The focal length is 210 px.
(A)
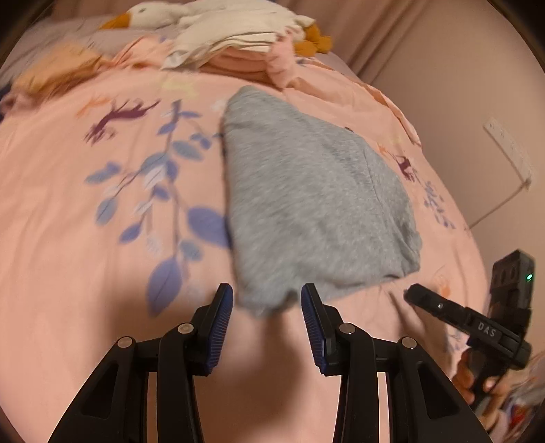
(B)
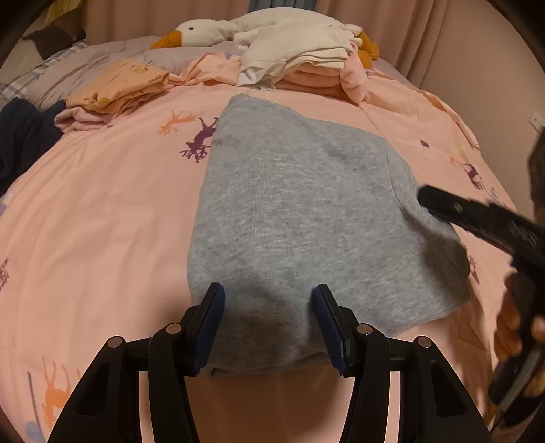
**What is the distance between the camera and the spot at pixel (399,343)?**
6.6 centimetres

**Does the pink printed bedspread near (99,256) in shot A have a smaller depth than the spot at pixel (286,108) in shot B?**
yep

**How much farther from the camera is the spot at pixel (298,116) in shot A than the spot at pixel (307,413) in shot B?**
14.5 centimetres

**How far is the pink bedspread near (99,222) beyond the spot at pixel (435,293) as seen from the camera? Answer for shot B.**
2.8 centimetres

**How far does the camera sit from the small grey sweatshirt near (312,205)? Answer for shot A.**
17.0 centimetres

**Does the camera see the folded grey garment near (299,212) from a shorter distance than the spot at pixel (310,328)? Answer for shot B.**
nope

